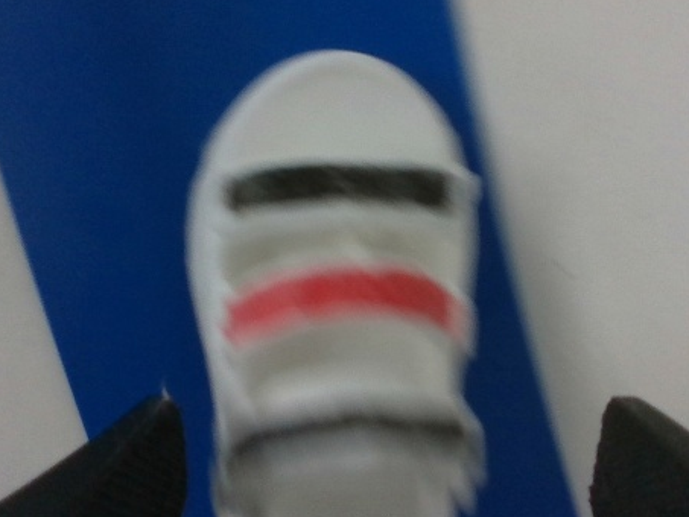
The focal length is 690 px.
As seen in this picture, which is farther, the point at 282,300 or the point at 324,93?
the point at 324,93

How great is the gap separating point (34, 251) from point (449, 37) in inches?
4.47

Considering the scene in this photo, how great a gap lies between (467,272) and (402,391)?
56 millimetres

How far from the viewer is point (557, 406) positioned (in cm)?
17.3

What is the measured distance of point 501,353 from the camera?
0.572ft

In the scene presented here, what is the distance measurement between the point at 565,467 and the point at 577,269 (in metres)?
0.050

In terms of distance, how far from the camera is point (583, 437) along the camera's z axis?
0.174 m

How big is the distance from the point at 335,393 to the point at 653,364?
0.095 meters

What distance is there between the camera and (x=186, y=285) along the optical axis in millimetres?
169

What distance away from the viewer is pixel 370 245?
5.50 inches

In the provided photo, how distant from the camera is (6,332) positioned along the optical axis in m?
0.163

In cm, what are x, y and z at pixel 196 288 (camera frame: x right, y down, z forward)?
(-3.5, 0.7, 16.5)

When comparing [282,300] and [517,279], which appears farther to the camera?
[517,279]

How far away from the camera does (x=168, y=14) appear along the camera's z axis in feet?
0.545

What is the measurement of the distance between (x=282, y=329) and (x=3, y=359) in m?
0.078

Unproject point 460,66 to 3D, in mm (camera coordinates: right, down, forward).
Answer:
(29, -48, 173)

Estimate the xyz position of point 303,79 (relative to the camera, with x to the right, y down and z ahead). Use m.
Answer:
(-0.009, -0.041, 0.159)

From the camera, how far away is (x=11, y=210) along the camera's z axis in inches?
6.43

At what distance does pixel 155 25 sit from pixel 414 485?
0.394 ft

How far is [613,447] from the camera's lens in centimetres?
11.1

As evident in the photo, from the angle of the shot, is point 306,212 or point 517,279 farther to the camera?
point 517,279
